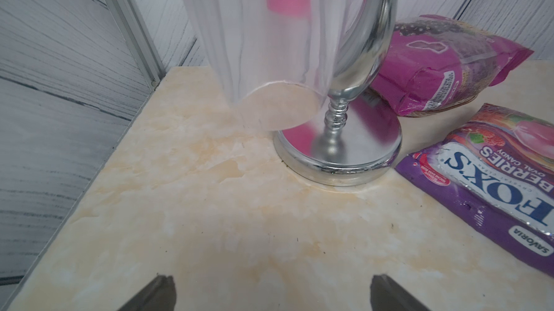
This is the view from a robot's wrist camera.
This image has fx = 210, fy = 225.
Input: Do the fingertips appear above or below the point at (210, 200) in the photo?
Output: below
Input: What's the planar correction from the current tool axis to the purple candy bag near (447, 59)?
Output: right 21 centimetres; up 8 centimetres
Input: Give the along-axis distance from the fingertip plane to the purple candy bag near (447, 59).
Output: 20 centimetres
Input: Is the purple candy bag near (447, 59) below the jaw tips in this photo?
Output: no
